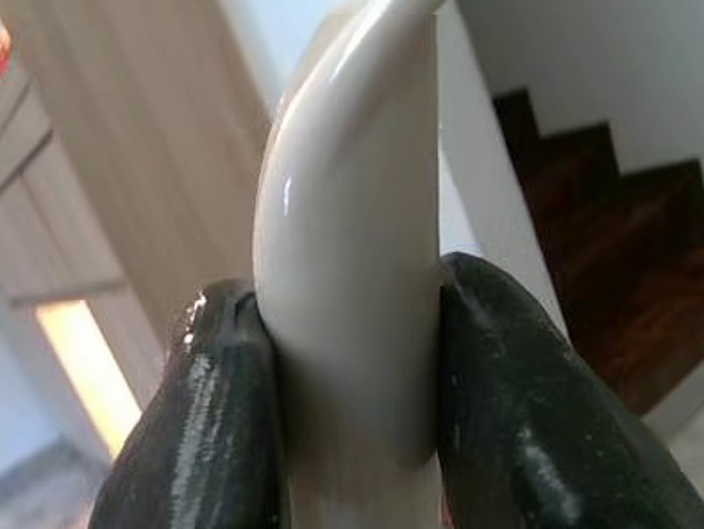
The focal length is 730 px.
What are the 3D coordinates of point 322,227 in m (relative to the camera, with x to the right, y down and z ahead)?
(-0.003, -0.004, 0.073)

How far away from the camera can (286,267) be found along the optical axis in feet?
0.248

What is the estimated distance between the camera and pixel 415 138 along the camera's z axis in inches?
2.89

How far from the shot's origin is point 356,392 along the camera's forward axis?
8.1 centimetres

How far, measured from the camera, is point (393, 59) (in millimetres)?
67

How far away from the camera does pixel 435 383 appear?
8.5cm

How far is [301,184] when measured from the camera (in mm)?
72

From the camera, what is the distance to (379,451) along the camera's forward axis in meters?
0.086

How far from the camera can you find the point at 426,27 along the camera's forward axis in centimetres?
6.8

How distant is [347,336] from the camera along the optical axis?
7.7 centimetres
